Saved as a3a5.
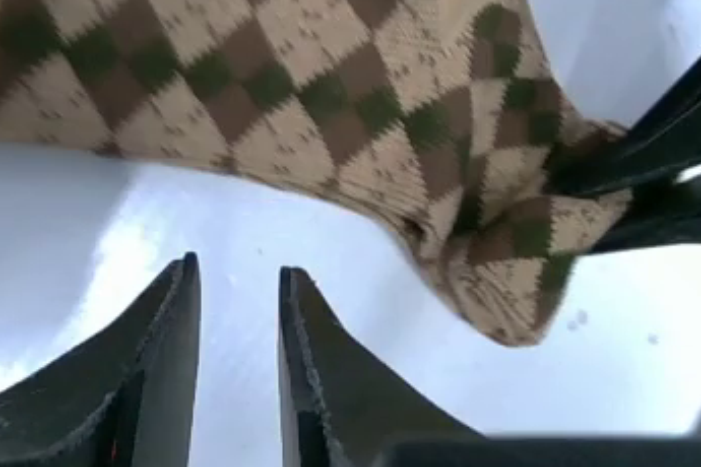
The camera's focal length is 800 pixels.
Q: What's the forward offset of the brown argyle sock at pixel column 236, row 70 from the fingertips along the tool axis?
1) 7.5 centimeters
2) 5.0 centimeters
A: 1) 7.5 centimeters
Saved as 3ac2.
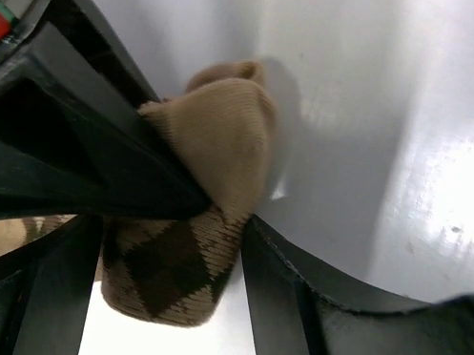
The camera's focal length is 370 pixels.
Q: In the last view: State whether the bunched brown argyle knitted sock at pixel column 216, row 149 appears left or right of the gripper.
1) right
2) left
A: 1) right
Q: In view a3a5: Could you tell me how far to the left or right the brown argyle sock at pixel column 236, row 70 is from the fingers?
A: Left: 0.4 centimeters
